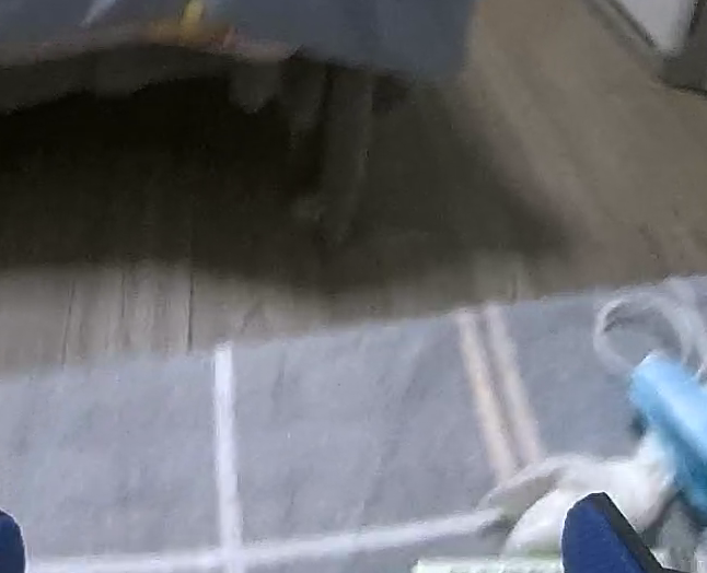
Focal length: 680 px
greater camera distance (the spot at (43, 459), the spot at (505, 144)) - The spot at (505, 144).
depth reading for the spot at (444, 504) - 0.264m.
the spot at (670, 339) range from camera - 0.324m.
the grey checked mat at (122, 465) range from camera - 0.263m.
